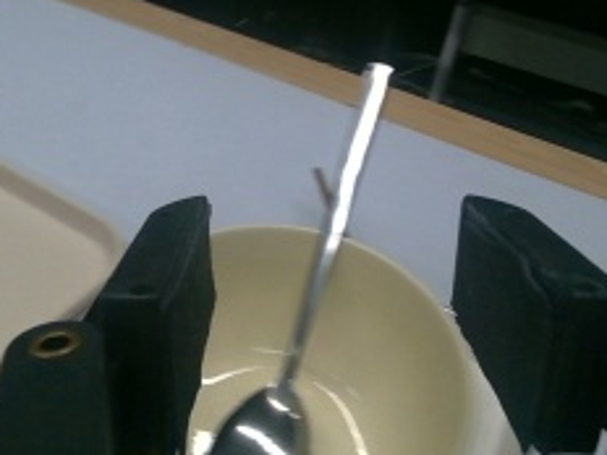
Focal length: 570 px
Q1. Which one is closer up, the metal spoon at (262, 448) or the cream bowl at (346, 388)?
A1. I'd say the metal spoon.

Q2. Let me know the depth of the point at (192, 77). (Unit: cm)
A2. Around 45.8 centimetres.

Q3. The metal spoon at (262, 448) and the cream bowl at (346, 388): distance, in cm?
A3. That's roughly 5.1 centimetres.

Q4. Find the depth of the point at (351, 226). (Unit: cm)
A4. Roughly 34.3 centimetres from the viewpoint.

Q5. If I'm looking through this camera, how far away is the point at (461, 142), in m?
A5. Looks like 0.477 metres.

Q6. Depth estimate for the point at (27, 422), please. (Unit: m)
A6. Maybe 0.055 metres.

